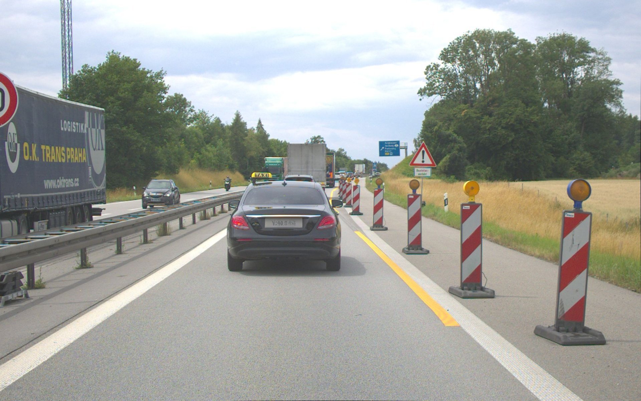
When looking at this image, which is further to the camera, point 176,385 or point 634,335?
point 634,335

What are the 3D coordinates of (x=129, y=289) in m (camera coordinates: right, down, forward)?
(-2.57, 1.26, 15.60)

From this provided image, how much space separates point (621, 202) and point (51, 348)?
233ft

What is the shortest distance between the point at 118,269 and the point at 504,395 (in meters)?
12.8

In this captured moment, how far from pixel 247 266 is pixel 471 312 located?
5.49 meters

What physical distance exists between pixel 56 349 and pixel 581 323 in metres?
4.80

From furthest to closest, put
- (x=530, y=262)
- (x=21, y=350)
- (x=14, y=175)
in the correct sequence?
(x=14, y=175) > (x=530, y=262) > (x=21, y=350)

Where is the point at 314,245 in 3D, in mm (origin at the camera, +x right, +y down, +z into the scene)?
(-54, 710, 16858)

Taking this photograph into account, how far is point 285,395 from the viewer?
805cm

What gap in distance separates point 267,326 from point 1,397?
4.13 m

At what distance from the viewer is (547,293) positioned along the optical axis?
1512cm

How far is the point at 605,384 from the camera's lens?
27.9ft

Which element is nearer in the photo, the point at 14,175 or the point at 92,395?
the point at 92,395

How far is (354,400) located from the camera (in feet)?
25.8

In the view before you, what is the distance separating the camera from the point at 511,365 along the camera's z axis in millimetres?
9361

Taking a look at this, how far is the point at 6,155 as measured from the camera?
25.1 meters

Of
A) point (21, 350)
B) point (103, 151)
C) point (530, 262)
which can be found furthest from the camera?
point (103, 151)

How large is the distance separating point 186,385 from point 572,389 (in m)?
2.82

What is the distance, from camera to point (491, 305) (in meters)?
13.8

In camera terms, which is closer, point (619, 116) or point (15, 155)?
point (619, 116)

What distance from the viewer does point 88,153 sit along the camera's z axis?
35.2 m

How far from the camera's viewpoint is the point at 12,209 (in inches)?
1042

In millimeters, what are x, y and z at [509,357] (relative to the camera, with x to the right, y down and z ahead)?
(1634, 1364, 9771)
